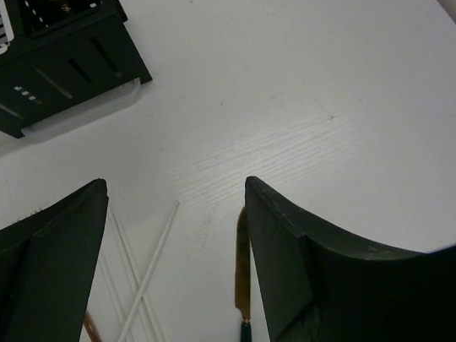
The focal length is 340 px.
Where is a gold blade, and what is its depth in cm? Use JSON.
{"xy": [242, 234], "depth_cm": 34.7}
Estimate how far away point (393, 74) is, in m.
0.373
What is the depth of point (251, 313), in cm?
32.4
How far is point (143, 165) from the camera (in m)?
0.385
